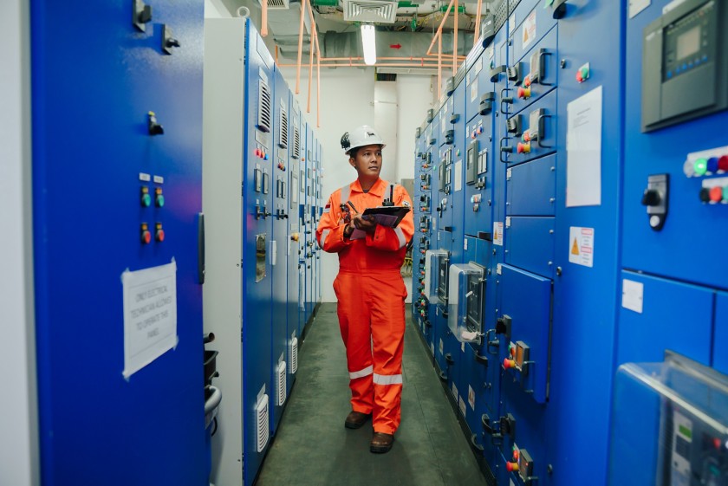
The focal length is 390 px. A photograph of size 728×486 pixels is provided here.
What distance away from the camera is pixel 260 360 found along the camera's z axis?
2307 mm

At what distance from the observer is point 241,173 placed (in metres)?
1.98

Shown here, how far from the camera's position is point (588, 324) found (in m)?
1.36

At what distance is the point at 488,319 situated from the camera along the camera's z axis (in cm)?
233

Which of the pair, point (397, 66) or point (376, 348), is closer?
point (376, 348)

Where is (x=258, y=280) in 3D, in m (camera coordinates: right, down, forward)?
(-0.61, 0.22, 2.27)

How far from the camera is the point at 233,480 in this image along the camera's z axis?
6.63 feet

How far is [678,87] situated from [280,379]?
106 inches

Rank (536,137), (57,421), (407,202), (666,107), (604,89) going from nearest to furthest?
1. (57,421)
2. (666,107)
3. (604,89)
4. (536,137)
5. (407,202)

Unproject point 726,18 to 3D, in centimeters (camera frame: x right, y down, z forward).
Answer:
(75, -46, 81)

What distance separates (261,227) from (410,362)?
2.70 metres

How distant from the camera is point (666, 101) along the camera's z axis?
978mm

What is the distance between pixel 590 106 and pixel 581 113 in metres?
0.06

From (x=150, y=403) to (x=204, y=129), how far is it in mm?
1358

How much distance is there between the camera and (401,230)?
266cm

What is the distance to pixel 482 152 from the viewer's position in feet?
8.18

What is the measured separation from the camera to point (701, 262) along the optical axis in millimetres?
904

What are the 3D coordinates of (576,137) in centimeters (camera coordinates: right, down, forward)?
(78, -39, 144)

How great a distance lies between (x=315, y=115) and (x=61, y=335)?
6462mm

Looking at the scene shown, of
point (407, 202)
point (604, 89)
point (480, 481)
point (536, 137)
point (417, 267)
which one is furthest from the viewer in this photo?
point (417, 267)

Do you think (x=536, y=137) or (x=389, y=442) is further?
(x=389, y=442)

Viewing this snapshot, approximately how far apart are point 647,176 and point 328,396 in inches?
119

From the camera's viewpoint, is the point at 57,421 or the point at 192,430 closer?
the point at 57,421
